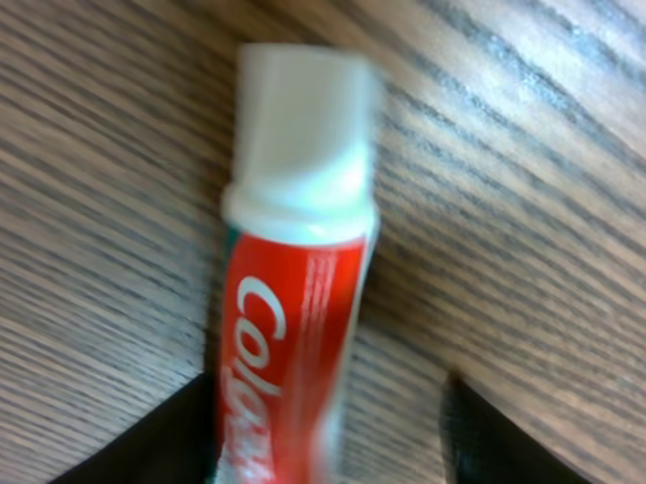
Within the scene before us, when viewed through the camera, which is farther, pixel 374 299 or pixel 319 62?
pixel 374 299

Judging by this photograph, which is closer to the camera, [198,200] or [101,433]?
[198,200]

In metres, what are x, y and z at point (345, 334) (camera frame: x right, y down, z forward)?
(0.004, 0.017, 0.078)

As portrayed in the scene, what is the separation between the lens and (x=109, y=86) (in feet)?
0.228

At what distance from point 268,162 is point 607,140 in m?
0.054

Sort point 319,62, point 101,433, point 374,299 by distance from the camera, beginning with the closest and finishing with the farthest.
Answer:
point 319,62 → point 374,299 → point 101,433

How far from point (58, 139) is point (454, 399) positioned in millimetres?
86

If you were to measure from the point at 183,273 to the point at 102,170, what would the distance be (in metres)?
0.023

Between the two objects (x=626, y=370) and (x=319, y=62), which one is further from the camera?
(x=626, y=370)

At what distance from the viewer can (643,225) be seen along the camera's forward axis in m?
0.075

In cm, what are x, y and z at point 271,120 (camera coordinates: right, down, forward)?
(-0.8, -1.8, 6.5)

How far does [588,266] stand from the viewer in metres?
0.079

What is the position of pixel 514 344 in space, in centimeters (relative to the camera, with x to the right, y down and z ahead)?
(3.9, 2.1, 8.7)

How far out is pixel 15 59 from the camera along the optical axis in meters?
0.069

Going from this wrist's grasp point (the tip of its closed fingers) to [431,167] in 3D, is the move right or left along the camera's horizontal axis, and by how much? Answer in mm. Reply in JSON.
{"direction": "right", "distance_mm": 17}

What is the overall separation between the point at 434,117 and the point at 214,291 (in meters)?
0.051

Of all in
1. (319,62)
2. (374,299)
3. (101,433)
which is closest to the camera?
(319,62)

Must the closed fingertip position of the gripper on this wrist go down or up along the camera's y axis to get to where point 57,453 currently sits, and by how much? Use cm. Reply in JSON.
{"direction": "down", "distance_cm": 1.8}

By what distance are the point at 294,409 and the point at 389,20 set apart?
0.066 metres

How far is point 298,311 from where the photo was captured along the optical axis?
71 millimetres

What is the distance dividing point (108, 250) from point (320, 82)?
0.051 metres

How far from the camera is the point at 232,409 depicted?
3.16 inches

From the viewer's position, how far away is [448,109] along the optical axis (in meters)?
0.068

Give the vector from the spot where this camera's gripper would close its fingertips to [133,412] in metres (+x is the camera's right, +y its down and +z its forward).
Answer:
(-0.044, 0.005, 0.006)

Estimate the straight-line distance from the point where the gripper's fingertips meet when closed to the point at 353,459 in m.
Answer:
0.021

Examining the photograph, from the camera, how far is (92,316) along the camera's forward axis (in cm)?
8.9

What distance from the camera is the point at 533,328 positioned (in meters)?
0.085
